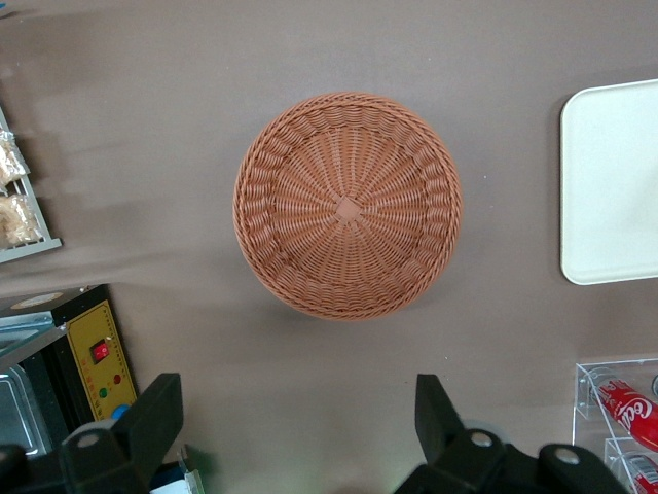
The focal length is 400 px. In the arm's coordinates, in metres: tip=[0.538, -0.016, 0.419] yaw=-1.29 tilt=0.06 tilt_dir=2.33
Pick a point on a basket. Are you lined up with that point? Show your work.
Basket: at (349, 206)
Spot straight below the gripper: (337, 233)
Offset right in the image ≈ 0.017 m
Offset up in the image ≈ 0.038 m
Image right, in the arm's axes = (cos(yaw), sin(yaw)) = (cos(-1.29), sin(-1.29)) = (0.277, -0.961)
Image up, in the arm's axes = (-sin(yaw), cos(yaw)) = (0.961, 0.277)
Move = offset right × image right + offset up × image up = 0.017 × (0.277, -0.961) + 0.038 × (0.961, 0.277) = (0.041, -0.006) m
Goal = tip + move = (0.538, -0.016) + (0.041, -0.006) = (0.579, -0.022) m
Length of the move = √(0.041² + (-0.006)²) = 0.041 m
Lined up (within 0.02 m)? 0.041 ≥ 0.02, so no
